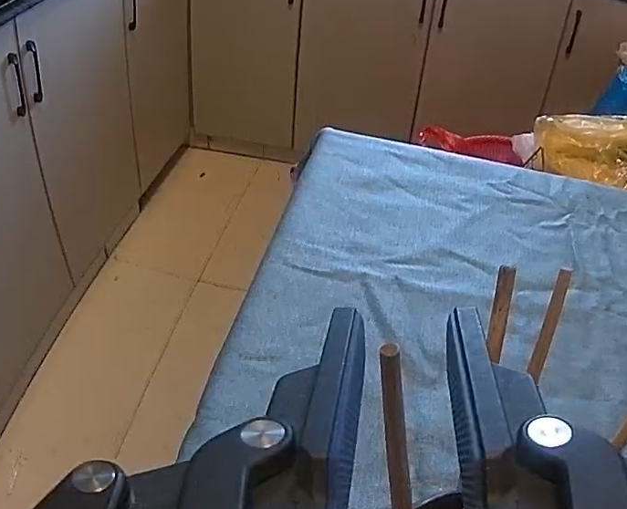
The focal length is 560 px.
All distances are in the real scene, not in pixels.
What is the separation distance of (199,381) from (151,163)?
72.2cm

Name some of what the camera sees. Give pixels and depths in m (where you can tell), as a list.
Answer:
- dark round stick [396,463]
- table [504,226]: 0.548 m

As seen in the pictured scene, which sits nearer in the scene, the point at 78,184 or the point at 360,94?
the point at 78,184

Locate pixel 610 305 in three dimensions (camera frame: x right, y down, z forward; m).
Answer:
(0.272, 0.054, 0.469)

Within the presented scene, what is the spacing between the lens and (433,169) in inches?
24.13

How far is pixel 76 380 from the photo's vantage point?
46.54 inches

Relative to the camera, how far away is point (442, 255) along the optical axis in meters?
0.510

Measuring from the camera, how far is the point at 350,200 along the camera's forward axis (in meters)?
0.563

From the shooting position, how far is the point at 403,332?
17.42 inches

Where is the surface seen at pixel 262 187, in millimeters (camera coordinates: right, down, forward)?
(-161, -206, 1741)

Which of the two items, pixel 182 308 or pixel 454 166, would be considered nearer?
pixel 454 166

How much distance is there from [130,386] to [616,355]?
1030 millimetres

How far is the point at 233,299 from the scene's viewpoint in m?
1.401

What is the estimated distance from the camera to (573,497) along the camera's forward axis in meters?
0.064

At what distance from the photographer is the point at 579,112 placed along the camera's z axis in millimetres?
1463

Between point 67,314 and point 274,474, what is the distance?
1371mm

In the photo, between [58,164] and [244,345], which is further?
[58,164]

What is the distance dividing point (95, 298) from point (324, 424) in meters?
1.399
